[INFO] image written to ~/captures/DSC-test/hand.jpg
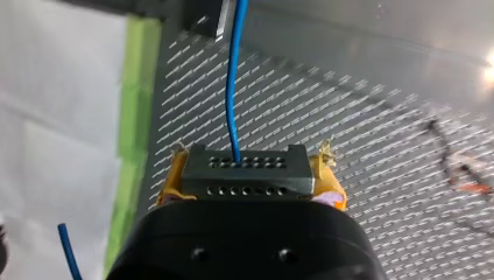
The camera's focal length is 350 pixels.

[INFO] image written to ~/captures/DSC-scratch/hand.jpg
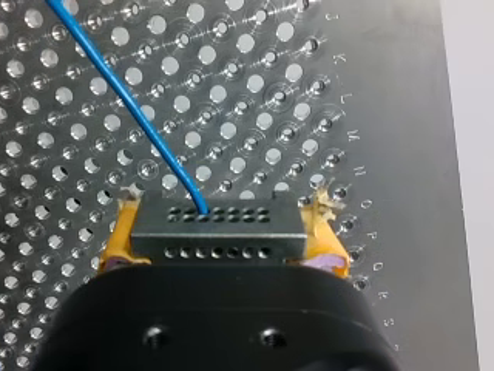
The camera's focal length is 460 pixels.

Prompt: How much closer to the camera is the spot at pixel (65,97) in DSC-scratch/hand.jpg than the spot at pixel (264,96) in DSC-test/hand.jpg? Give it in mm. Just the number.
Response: 215

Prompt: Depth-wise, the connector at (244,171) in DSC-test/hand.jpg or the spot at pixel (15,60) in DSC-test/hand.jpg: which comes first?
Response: connector at (244,171) in DSC-test/hand.jpg

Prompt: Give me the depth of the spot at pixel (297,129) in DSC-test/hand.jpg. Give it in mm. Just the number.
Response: 466

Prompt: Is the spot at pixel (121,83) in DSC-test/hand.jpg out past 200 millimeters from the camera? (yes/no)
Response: Yes.

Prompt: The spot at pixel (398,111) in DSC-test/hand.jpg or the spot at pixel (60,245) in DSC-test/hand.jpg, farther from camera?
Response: spot at pixel (60,245) in DSC-test/hand.jpg

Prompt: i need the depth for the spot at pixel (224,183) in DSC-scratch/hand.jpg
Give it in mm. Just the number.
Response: 263

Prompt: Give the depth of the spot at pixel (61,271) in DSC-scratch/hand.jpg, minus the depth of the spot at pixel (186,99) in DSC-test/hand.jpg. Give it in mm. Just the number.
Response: -209

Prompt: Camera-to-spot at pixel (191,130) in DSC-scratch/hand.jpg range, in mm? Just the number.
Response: 252

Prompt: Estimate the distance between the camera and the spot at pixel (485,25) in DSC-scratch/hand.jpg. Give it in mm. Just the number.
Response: 233

